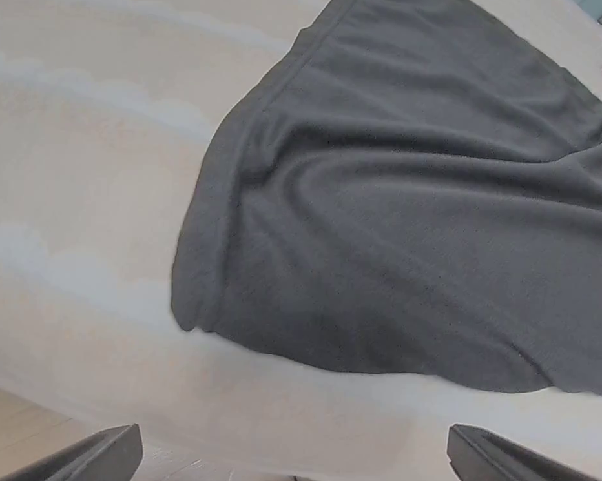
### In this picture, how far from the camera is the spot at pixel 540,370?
5.3 inches or so.

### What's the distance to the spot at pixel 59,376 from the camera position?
4.0 inches or so.

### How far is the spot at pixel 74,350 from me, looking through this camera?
3.9 inches.

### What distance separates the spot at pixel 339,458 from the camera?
About 4.5 inches.

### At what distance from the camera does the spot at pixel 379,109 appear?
The camera is 6.6 inches from the spot at pixel 379,109.

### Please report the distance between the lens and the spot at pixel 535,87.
Somewhere near 10.3 inches.

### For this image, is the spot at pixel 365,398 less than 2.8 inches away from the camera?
no

